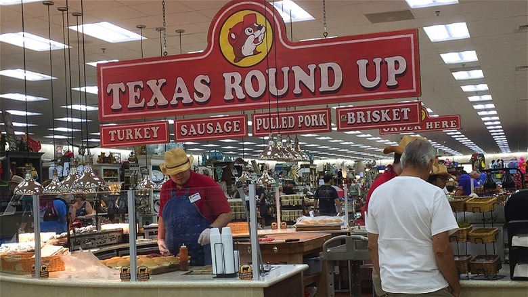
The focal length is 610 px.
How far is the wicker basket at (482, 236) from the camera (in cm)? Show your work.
Edge pixels: (468, 235), (498, 235)
True size ≈ 20.6 cm
Size in the image = 498 − 468 = 30 px
Distance = focal length × true size ÷ size in the image = 610 × 20.6 ÷ 30 = 418.9 cm
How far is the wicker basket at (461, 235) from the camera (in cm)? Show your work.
Edge pixels: (450, 241), (472, 227)
True size ≈ 17.6 cm
Size in the image = √((472 − 450)² + (241 − 227)²) = 26 px
Distance = focal length × true size ÷ size in the image = 610 × 17.6 ÷ 26 = 412.9 cm
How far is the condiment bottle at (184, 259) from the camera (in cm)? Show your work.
Edge pixels: (184, 245), (183, 271)
True size ≈ 21.5 cm
Size in the image = √((184 − 183)² + (271 − 245)²) = 26 px
Distance = focal length × true size ÷ size in the image = 610 × 21.5 ÷ 26 = 504.4 cm
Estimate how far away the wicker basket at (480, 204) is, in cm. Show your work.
Edge pixels: (464, 205), (496, 203)
True size ≈ 22.9 cm
Size in the image = √((496 − 464)² + (205 − 203)²) = 32 px
Distance = focal length × true size ÷ size in the image = 610 × 22.9 ÷ 32 = 436.5 cm
